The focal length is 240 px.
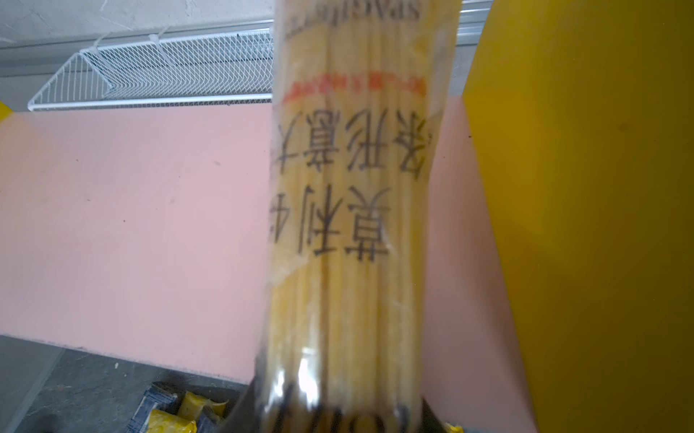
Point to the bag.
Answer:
[349,188]

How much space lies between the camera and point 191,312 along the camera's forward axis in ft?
0.41

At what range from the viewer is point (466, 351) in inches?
4.00

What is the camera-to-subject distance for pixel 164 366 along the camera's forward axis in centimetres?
11.4

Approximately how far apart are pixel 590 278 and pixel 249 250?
141mm

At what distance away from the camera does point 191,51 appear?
0.29 metres

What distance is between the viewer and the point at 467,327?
10.6 cm

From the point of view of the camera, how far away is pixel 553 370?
8.0 cm

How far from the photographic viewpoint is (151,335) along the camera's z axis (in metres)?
0.12

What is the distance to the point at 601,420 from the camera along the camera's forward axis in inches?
2.49

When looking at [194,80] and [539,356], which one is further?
[194,80]

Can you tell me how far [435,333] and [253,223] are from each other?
114 mm

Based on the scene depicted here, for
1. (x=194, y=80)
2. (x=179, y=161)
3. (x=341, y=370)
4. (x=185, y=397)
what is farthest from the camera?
(x=185, y=397)

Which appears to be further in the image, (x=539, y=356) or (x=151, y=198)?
(x=151, y=198)

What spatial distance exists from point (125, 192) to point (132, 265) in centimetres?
6.6

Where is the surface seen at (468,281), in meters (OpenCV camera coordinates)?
(0.066, 0.029, 0.117)

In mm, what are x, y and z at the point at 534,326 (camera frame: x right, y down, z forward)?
(76, 38, 90)

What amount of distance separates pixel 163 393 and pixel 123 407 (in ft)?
0.35
